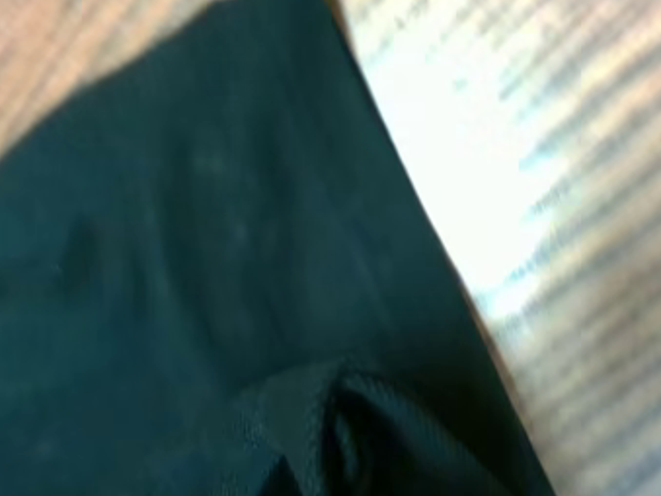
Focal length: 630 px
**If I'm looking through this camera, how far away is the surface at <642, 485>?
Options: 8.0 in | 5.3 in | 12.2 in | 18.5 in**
5.3 in

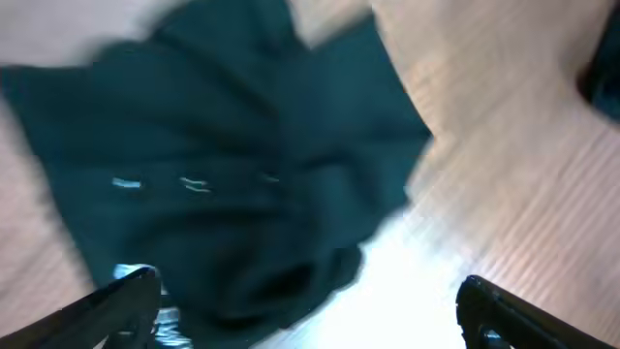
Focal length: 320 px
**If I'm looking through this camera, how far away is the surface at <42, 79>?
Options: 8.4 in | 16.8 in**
8.4 in

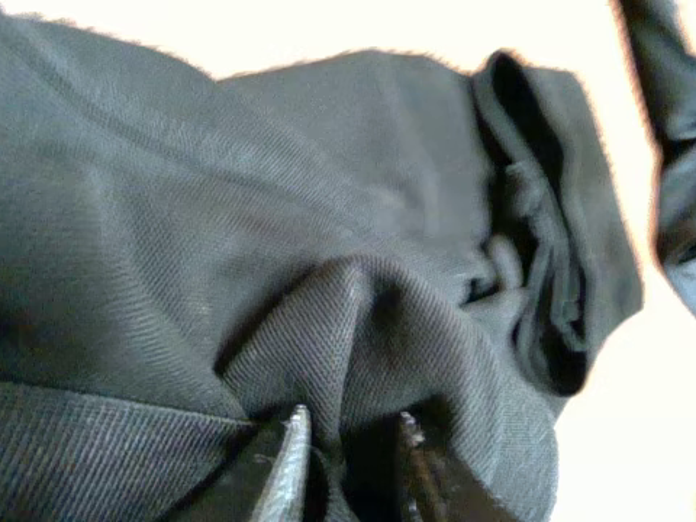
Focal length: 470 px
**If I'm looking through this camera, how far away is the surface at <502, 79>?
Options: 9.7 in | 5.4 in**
9.7 in

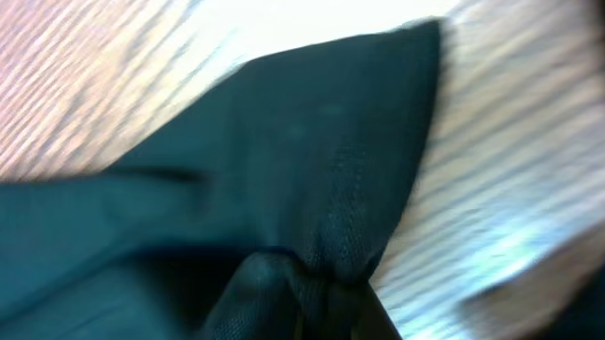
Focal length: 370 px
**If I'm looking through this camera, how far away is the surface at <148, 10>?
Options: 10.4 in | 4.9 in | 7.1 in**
7.1 in

